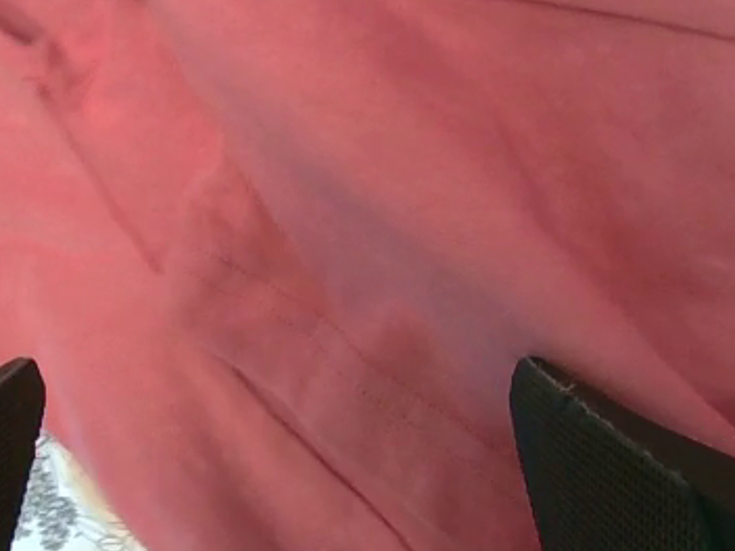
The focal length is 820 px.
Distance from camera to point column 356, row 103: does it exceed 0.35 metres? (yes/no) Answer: no
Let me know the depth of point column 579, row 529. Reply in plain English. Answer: Estimated at 0.118 metres.
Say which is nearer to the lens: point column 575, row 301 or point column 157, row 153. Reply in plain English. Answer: Point column 575, row 301, I think.
